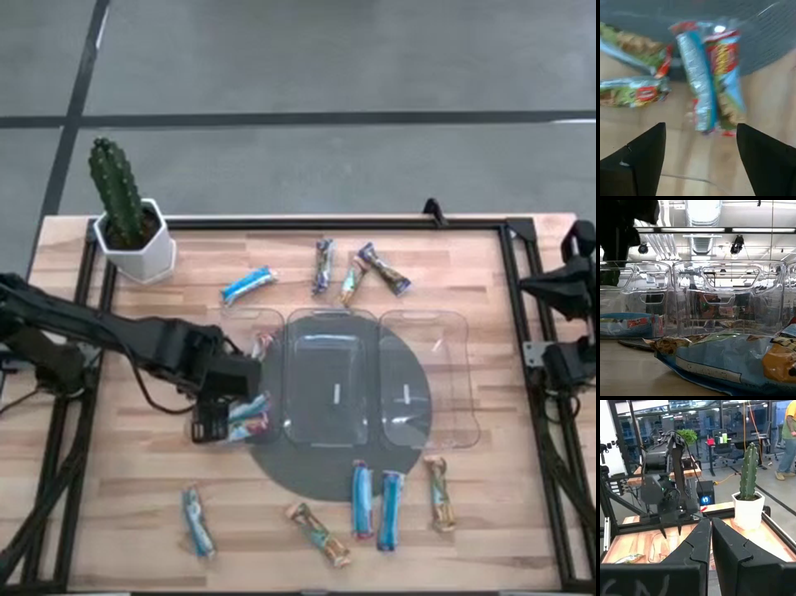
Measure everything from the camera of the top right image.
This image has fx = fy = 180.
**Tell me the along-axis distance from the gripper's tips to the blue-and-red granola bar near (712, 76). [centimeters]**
Estimated 9.4 centimeters.

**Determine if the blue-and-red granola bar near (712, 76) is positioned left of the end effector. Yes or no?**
no

